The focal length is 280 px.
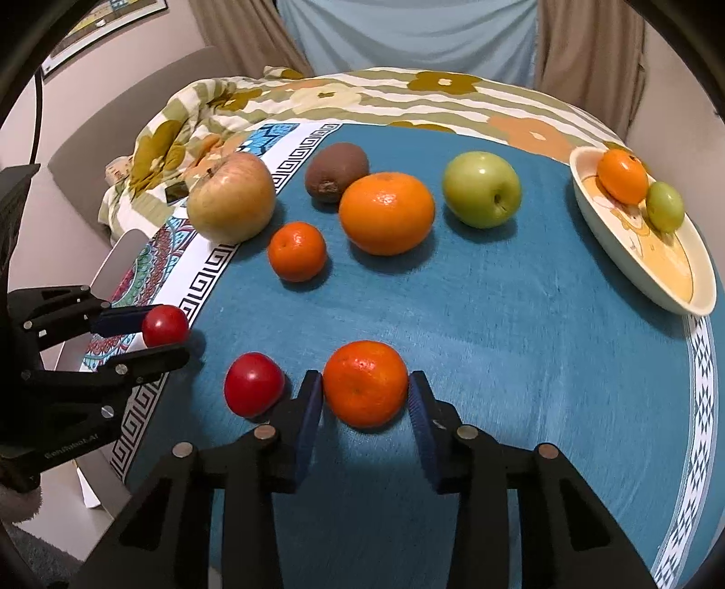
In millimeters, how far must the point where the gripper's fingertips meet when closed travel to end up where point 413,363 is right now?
30

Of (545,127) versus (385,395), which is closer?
(385,395)

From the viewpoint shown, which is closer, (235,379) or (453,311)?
(235,379)

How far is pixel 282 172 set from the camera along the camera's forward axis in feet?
0.811

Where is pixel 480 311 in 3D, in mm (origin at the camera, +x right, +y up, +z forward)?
(68, -1, 151)

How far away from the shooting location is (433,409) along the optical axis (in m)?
0.090

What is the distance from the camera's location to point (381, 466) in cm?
11.9

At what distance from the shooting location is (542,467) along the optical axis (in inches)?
2.18

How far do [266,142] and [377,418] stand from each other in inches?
13.45

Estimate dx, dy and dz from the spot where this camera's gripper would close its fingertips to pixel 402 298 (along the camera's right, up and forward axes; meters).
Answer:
(0.022, 0.043, 0.032)

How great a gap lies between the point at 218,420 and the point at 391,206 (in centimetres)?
15.7

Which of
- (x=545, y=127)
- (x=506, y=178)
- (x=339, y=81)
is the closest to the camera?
(x=506, y=178)

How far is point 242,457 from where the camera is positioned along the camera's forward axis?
0.063 m

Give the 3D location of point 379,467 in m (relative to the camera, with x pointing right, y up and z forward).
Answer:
(0.008, -0.076, 0.119)

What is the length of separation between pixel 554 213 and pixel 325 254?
0.188 metres

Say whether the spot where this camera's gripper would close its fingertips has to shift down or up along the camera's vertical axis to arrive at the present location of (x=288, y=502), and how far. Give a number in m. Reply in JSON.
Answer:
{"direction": "down", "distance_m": 0.062}

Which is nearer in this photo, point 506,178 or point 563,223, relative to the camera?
point 506,178

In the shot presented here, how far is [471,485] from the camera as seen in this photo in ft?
0.176

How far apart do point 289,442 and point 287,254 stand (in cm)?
11.0

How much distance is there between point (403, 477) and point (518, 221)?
188mm

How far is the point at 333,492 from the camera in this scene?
115 mm

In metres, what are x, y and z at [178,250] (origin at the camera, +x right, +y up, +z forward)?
(-0.174, 0.056, 0.216)

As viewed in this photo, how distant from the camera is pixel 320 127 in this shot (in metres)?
0.296

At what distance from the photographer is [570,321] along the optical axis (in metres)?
0.138

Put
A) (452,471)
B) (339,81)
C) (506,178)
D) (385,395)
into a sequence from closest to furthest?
(452,471) < (385,395) < (506,178) < (339,81)

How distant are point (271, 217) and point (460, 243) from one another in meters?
0.150

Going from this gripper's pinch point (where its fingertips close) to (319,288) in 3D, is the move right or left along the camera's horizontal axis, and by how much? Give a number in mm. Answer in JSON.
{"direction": "left", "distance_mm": 28}
